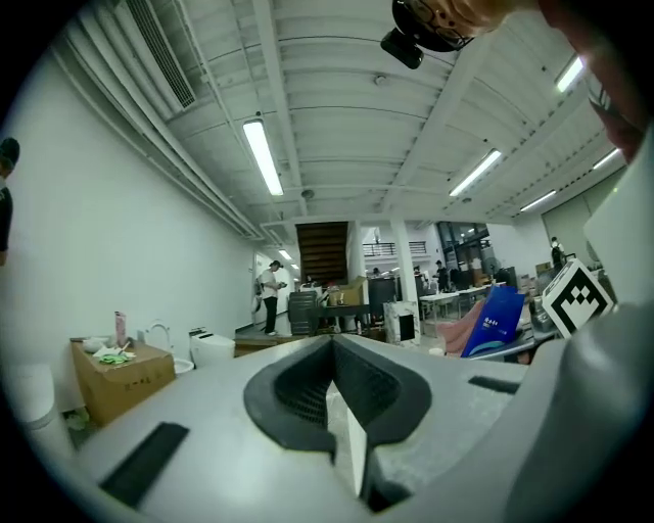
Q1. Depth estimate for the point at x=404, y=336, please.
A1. 2.339 meters

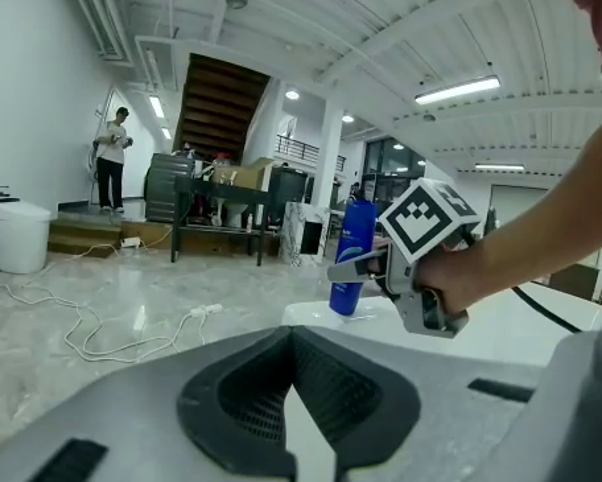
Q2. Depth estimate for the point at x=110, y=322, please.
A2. 0.768 meters

